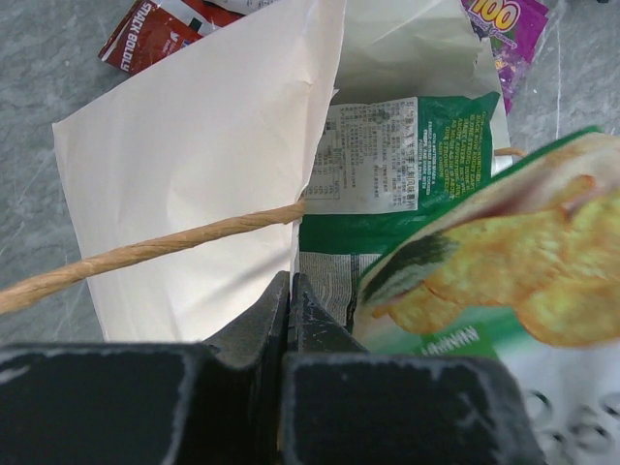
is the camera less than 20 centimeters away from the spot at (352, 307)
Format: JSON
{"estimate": false}

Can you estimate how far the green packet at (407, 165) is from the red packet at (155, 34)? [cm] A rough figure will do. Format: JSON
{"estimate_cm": 27}

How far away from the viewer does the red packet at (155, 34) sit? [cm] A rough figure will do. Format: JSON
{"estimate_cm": 35}

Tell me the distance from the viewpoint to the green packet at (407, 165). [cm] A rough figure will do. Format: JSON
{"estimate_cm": 25}

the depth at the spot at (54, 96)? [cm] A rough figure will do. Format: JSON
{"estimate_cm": 37}

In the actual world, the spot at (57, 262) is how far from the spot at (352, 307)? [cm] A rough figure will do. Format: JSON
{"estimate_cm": 31}

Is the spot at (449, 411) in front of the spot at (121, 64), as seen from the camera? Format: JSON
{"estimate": true}

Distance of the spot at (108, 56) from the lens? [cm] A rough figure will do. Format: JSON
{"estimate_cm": 35}

